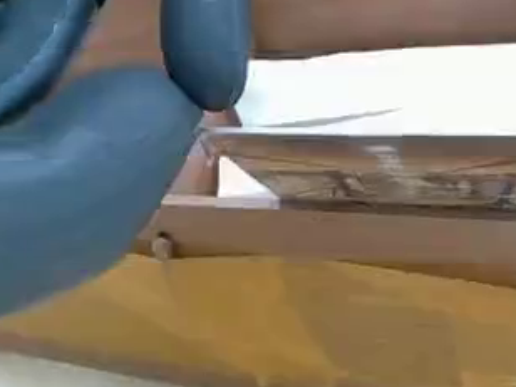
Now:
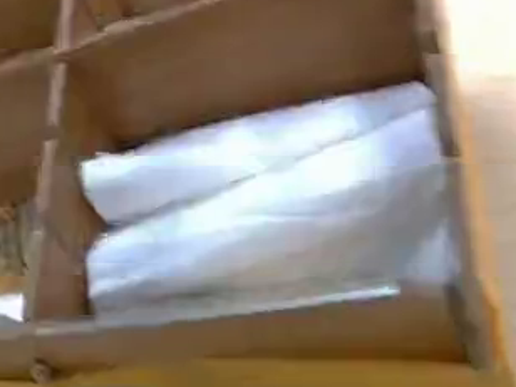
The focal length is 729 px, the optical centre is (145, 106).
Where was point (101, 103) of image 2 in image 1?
[257, 9]
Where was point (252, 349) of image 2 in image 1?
[394, 258]
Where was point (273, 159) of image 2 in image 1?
[434, 90]
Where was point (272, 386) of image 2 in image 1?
[402, 304]
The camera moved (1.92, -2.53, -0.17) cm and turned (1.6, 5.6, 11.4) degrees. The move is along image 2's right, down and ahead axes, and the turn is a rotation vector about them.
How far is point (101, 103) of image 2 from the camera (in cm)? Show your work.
In image 1: (257, 9)
Lens distortion: small
Corrected for the turn = (257, 9) rotated by (-1.6, -5.6, -11.4) degrees = (166, 17)
Parallax in y = 17 − 103 = -86 px
Pixels from centre = 17 − 106 = -89 px
Depth = (focal length × move down − pixels from centre × move ahead) ÷ parallax = (729 × (-2.53) − (-89) × (-0.17)) ÷ (-86) = (-1844.37 − 15.13) ÷ (-86) = -1859.5 ÷ (-86) = 21.6 cm
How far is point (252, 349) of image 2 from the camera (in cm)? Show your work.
In image 1: (394, 258)
Lens distortion: small
Corrected for the turn = (394, 258) rotated by (-1.6, -5.6, -11.4) degrees = (344, 230)
Parallax in y = 230 − 349 = -119 px
Pixels from centre = 230 − 106 = 124 px
Depth = (focal length × move down − pixels from centre × move ahead) ÷ parallax = (729 × (-2.53) − 124 × (-0.17)) ÷ (-119) = (-1844.37 − (-21.08)) ÷ (-119) = -1823.29 ÷ (-119) = 15.3 cm
